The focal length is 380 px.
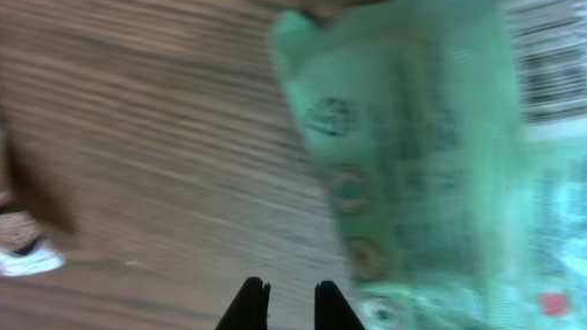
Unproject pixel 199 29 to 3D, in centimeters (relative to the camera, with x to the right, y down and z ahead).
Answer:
(-2.8, -4.0, 11.1)

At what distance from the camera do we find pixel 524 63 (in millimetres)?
74

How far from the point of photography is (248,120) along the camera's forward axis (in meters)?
0.119

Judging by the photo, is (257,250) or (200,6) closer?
(200,6)

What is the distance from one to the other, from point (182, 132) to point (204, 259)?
0.051 m

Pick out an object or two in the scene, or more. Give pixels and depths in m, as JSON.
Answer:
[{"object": "green packet", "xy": [480, 174], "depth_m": 0.082}, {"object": "barcode", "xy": [563, 36], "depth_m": 0.071}]

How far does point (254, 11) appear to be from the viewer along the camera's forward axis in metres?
0.105

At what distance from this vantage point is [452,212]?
0.086m

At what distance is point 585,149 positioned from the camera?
7.6cm

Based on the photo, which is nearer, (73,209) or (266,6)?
(266,6)

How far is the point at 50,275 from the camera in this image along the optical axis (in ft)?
0.574

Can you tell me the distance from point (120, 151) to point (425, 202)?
106 mm

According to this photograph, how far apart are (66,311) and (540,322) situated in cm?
19.5

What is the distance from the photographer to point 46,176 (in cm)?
15.1

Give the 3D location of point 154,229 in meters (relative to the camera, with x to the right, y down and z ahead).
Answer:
(-0.054, 0.025, 0.147)

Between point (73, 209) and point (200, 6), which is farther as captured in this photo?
point (73, 209)

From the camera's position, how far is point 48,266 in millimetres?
150
